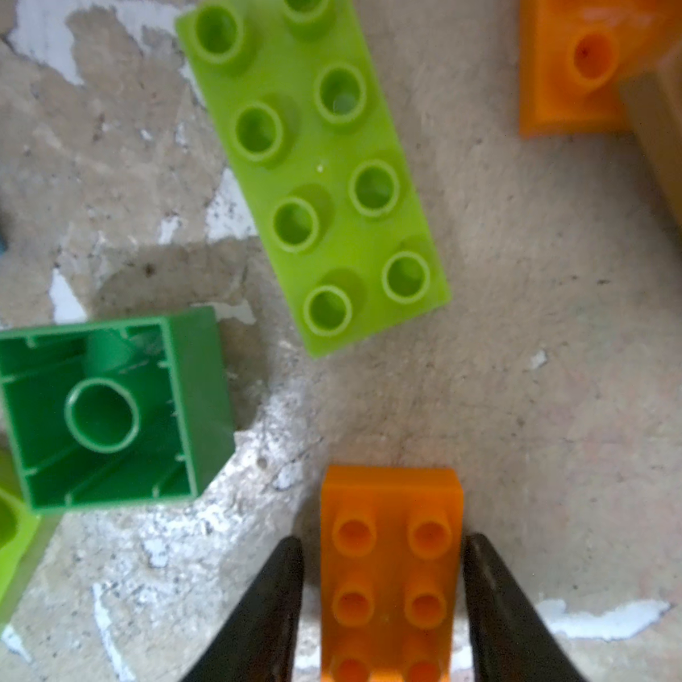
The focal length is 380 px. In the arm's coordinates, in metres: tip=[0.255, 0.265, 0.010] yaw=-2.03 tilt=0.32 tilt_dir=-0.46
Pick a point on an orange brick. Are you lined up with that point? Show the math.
Orange brick: pixel (389, 573)
Spot straight below the gripper: (383, 559)
Offset right in the picture ~ 0.001 m
Offset up in the picture ~ 0.004 m
Picture right, in the arm's axes = (cos(yaw), sin(yaw)) = (cos(-2.03), sin(-2.03)) = (-0.443, -0.896)
Picture up, in the arm's axes = (-sin(yaw), cos(yaw)) = (0.896, -0.443)
Move = offset right * picture right + offset up * picture up = 0.001 * (-0.443, -0.896) + 0.004 * (0.896, -0.443) = (0.003, -0.003) m
New position = tip + move = (0.255, 0.265) + (0.003, -0.003) = (0.258, 0.262) m
Length of the move = sqrt(0.003**2 + (-0.003)**2) = 0.004 m
Lined up (within 0.02 m)? 0.004 < 0.02, so yes
